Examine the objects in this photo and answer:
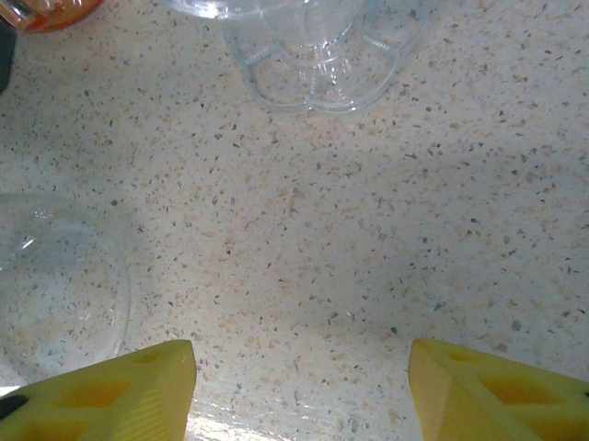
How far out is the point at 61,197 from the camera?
21.1 cm

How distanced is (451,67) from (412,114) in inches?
1.06

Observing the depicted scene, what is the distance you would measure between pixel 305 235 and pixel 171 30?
145 millimetres

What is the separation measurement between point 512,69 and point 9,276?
11.38 inches

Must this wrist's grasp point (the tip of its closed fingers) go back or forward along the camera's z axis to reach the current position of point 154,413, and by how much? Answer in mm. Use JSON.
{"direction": "back", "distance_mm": 23}

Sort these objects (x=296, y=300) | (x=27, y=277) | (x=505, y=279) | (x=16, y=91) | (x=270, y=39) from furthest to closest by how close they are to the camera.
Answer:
(x=16, y=91) → (x=27, y=277) → (x=270, y=39) → (x=296, y=300) → (x=505, y=279)

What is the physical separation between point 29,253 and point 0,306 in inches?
1.44

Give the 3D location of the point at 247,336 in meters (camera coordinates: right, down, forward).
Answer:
(-0.023, 0.053, 0.169)

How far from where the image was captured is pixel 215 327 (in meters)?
0.174

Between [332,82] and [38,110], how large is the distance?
0.189 meters

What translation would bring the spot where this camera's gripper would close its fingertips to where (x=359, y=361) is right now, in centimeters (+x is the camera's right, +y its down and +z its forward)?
(2.6, 2.4, 6.1)

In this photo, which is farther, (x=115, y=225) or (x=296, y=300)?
(x=115, y=225)

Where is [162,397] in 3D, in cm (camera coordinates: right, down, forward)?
(-2.7, 3.6, 7.3)

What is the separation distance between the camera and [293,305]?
0.165 metres

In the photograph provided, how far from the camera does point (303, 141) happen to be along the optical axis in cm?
17.5

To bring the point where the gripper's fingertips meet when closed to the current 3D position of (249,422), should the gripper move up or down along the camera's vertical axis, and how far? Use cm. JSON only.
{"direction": "down", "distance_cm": 5.6}

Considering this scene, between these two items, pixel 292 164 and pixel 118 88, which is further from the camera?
pixel 118 88

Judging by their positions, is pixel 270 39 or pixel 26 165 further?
pixel 26 165

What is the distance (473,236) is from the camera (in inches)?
5.84

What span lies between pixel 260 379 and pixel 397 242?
0.088 meters

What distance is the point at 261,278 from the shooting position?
0.560 ft

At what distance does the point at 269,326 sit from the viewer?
0.546 feet

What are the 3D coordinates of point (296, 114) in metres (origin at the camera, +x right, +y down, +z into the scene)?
(0.000, -0.054, 0.177)

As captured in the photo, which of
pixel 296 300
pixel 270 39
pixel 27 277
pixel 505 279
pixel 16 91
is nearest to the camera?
pixel 505 279

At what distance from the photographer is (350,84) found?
0.170 meters

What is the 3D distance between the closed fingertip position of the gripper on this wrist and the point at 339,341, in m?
0.069

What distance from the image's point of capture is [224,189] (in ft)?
0.600
